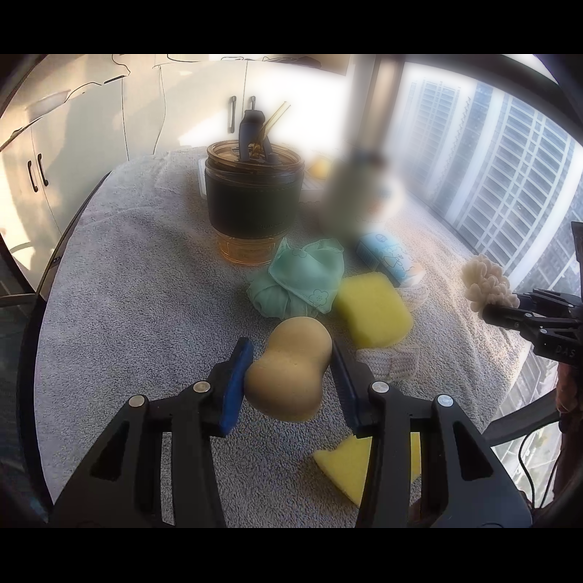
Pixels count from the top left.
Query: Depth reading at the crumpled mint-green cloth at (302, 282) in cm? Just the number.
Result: 15.8
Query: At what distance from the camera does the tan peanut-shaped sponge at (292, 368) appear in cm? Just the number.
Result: 9.1
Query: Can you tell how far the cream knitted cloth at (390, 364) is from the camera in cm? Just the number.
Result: 15.0
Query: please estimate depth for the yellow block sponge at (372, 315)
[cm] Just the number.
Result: 17.3
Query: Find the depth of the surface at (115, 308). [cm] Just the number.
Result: 16.8
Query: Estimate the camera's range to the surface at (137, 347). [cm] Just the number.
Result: 15.0
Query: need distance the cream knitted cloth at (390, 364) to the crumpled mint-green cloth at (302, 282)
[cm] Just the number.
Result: 9.1
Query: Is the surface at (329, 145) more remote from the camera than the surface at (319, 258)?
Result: Yes.
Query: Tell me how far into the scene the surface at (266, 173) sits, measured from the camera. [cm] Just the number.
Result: 14.9
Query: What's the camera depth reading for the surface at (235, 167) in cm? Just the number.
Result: 14.4
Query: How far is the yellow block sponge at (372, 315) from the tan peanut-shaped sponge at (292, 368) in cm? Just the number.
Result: 10.6
